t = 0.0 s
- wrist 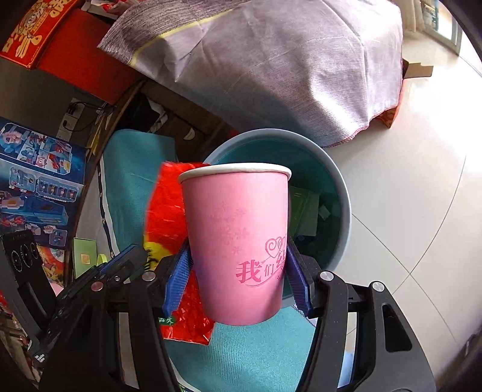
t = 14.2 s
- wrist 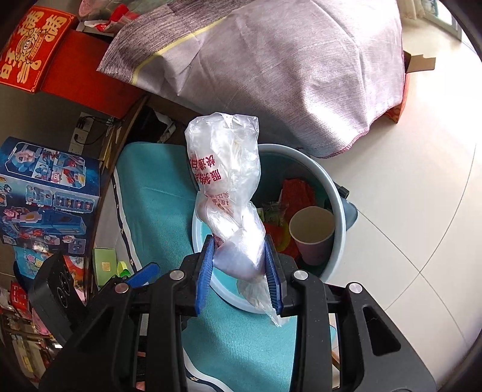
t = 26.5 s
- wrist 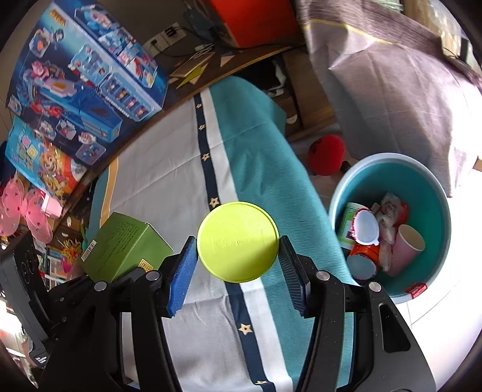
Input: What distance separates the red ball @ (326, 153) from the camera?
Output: 60.5 centimetres
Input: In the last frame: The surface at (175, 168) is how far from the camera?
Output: 34.2 centimetres
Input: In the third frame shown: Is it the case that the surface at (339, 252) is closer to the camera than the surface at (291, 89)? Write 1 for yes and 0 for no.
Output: 1
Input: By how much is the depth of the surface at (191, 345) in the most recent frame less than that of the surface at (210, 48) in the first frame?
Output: 8.4 centimetres
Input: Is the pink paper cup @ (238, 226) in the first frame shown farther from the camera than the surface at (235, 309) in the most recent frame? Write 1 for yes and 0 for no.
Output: 0
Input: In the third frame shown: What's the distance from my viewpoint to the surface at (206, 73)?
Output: 43.4 centimetres
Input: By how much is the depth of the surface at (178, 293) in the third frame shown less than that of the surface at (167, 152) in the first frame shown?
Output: 42.2 centimetres
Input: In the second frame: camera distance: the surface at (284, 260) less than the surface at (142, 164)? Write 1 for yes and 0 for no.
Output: 1
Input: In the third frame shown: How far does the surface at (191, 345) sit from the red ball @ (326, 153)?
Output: 67.0 centimetres
